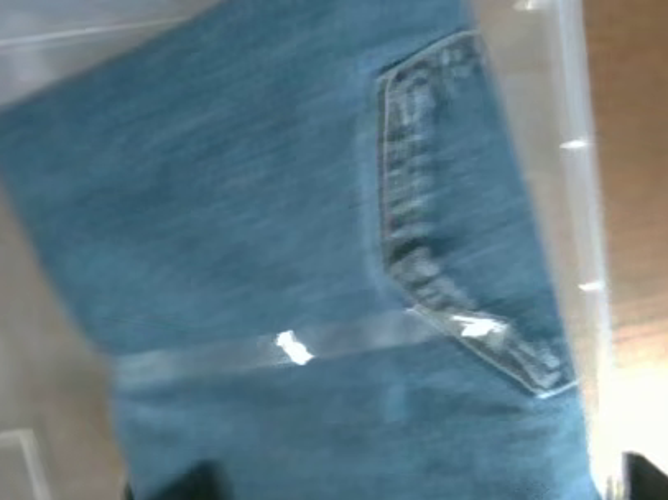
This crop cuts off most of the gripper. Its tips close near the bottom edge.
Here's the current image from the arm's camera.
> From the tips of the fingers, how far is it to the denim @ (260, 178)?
I'd put it at 13.0 cm.
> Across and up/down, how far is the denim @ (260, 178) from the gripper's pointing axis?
Move 4.9 cm left and 3.0 cm up.
